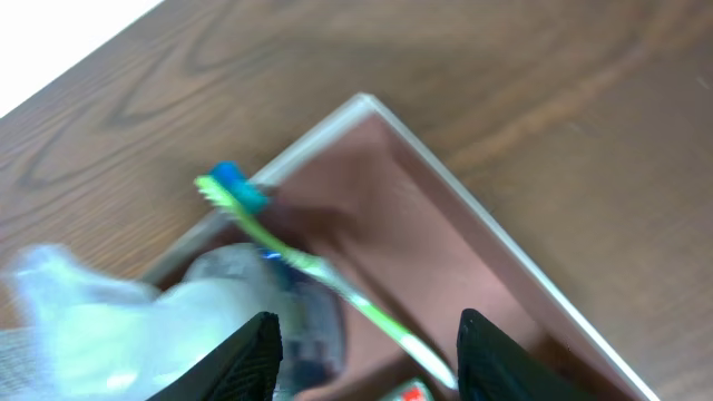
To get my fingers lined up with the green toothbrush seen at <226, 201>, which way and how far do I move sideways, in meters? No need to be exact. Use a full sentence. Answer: The side offset from the fingertips to the green toothbrush seen at <226, 201> works out to 0.07m to the left.
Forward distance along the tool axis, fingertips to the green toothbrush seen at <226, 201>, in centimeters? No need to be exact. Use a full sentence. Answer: The gripper's remaining advance to be level with the green toothbrush seen at <226, 201> is 9cm.
